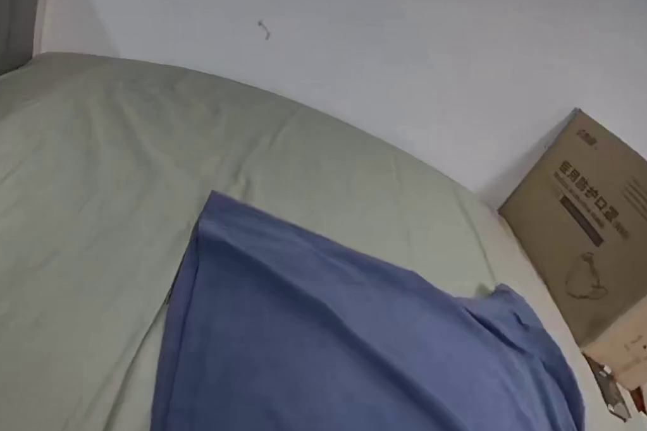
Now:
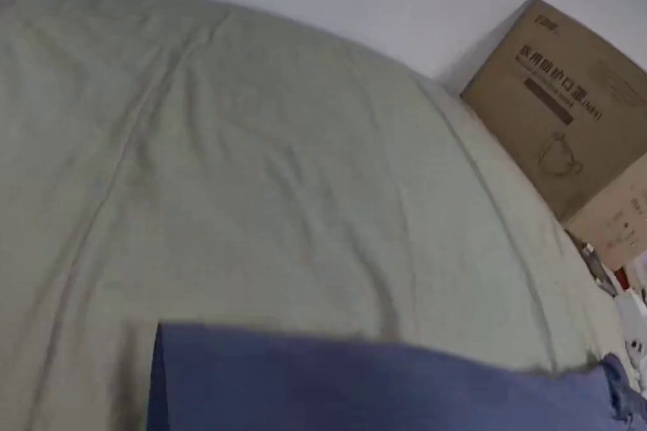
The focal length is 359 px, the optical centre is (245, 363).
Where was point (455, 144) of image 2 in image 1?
[484, 266]
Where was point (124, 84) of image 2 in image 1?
[190, 185]
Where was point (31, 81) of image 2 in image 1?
[107, 162]
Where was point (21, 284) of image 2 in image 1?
[82, 378]
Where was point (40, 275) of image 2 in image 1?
[99, 374]
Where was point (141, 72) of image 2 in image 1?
[206, 172]
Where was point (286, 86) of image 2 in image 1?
[335, 203]
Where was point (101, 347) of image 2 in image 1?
out of view
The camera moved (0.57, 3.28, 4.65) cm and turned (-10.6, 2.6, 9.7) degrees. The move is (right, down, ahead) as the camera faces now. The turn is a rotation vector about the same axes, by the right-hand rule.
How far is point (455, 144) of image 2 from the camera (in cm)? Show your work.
Match in image 1: (484, 266)
Lens distortion: too large to triangulate
Depth by eye ≈ 49.5 cm
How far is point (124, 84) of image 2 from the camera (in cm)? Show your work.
Match in image 1: (190, 185)
Lens distortion: too large to triangulate
Depth by eye ≈ 28.2 cm
